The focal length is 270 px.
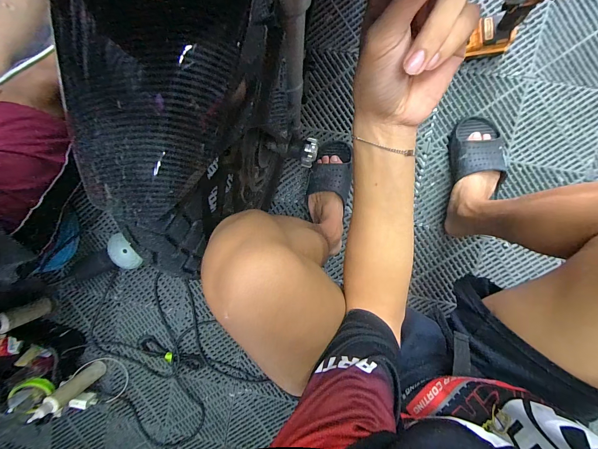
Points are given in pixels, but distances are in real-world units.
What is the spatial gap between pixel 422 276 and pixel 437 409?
454 mm

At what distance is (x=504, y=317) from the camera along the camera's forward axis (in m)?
0.40

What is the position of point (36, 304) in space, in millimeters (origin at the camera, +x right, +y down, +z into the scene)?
(-724, 220, 752)

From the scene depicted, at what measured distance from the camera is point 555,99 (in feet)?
2.18

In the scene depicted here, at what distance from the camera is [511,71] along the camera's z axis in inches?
26.31

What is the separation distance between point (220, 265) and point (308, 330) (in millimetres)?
107

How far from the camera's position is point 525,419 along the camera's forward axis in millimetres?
262

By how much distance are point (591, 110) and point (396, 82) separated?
31.98 inches

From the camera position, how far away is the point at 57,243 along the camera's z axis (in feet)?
2.32

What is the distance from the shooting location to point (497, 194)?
2.185 feet

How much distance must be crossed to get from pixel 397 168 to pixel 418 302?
60.7cm

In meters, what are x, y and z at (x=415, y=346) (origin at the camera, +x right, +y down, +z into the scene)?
(0.187, 0.197, 0.438)

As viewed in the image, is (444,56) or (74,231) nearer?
(444,56)

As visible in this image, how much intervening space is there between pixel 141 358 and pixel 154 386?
9.5 centimetres

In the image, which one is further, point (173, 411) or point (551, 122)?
point (173, 411)

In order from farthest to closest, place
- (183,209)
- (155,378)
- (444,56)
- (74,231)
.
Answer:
(155,378), (74,231), (183,209), (444,56)

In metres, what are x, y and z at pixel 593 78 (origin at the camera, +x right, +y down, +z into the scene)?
(0.710, -0.352, 0.656)

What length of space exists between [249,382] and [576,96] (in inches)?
45.34

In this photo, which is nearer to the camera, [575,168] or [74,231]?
[575,168]

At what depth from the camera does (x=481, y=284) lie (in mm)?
586

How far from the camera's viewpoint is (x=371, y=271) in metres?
0.32

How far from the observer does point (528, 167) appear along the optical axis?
2.266 ft

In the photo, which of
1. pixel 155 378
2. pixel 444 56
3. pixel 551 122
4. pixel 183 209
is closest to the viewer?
pixel 444 56
